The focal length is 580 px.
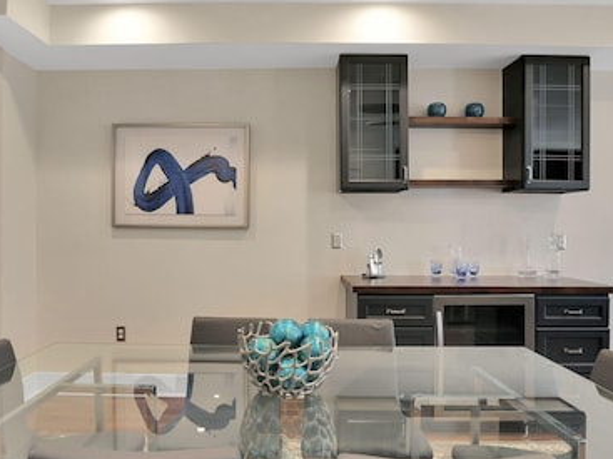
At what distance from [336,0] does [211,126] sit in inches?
47.7

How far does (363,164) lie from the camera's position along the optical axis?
3.89m

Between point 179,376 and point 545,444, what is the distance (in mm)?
1188

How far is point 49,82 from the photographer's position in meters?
4.15

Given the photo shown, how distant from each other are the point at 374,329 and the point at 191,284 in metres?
2.00

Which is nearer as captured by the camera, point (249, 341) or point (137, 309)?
point (249, 341)

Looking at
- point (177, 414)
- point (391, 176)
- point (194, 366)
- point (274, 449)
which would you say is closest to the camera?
point (274, 449)

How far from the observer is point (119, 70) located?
415cm

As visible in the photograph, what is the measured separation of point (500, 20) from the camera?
3.66m

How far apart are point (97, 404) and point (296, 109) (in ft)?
9.26

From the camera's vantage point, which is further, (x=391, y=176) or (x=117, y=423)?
(x=391, y=176)

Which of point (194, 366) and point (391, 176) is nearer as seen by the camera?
point (194, 366)

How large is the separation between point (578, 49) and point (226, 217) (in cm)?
254

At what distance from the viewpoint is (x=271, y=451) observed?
137 centimetres

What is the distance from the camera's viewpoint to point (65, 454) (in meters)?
1.06

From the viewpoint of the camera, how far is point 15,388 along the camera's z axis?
74.1 inches

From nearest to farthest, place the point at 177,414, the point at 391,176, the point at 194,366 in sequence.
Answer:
the point at 177,414 → the point at 194,366 → the point at 391,176

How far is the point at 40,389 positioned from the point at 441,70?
3375mm

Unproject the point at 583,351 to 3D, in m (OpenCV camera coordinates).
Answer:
(1.71, 0.75, 3.67)

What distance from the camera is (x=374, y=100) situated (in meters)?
3.88

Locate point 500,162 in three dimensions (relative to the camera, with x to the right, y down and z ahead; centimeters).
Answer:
(137, -47, 421)

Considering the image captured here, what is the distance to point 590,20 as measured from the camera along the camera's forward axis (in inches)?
145

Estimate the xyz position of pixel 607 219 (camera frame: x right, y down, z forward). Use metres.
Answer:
(2.16, -0.07, 4.29)
